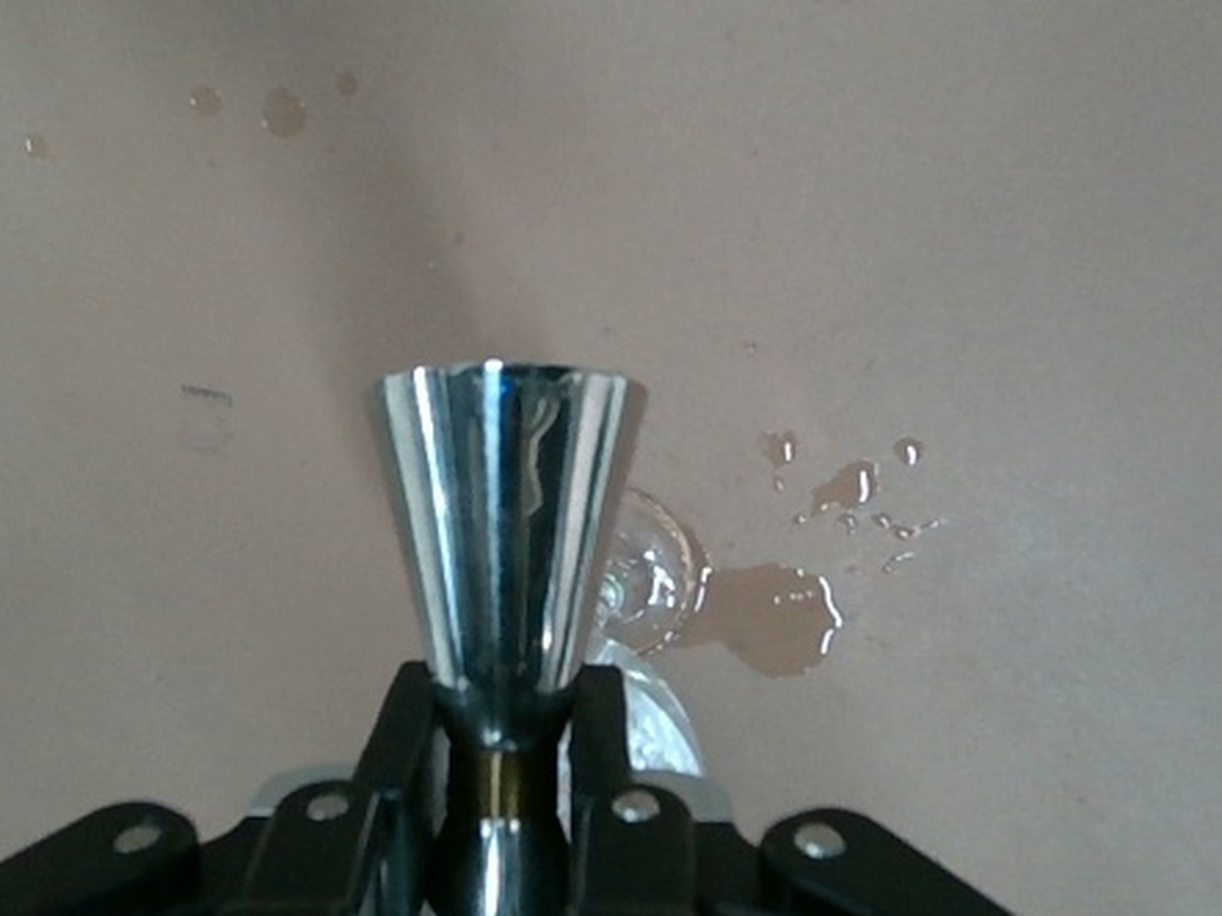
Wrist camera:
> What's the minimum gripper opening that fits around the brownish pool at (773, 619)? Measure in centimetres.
It's about 4.8cm across.
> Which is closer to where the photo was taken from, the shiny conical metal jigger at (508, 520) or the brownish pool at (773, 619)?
The closer one is the shiny conical metal jigger.
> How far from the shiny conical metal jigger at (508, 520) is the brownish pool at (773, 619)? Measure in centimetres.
Close to 27.8cm.
